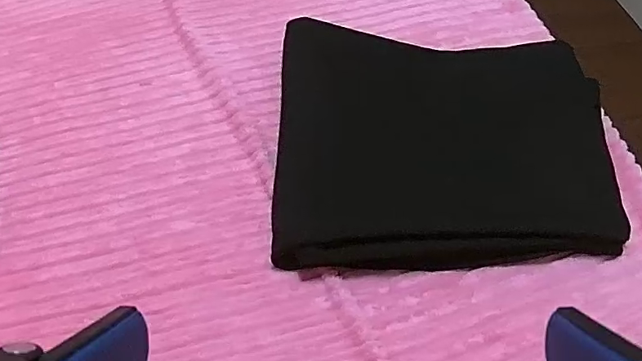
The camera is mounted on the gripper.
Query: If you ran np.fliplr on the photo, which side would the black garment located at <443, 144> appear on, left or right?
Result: left
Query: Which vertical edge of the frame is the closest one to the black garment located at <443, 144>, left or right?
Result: right
